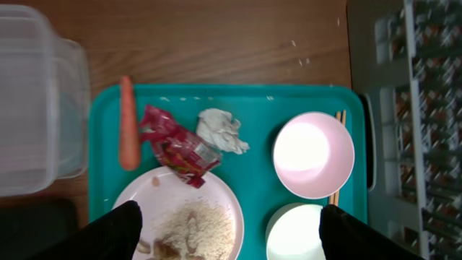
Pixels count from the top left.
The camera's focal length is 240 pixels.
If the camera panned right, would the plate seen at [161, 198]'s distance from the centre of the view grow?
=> yes
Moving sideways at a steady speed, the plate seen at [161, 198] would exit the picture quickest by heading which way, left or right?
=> left
